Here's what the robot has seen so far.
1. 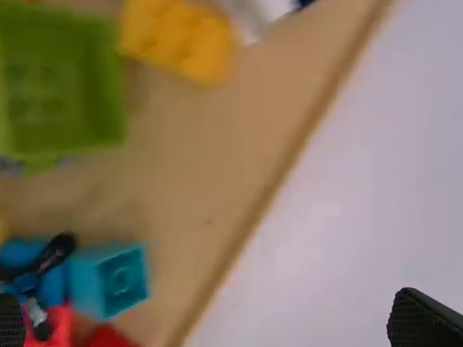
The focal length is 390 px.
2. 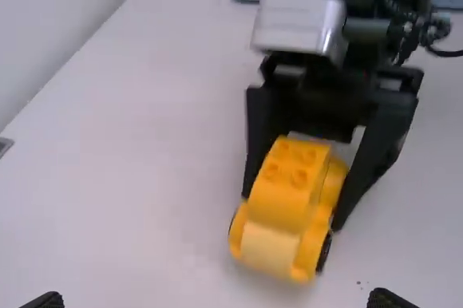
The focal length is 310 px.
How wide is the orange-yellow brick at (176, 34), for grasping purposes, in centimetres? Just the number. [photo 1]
3.6
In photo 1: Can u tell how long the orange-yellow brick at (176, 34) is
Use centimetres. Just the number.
6.2
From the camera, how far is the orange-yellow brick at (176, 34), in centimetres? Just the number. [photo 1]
19.0
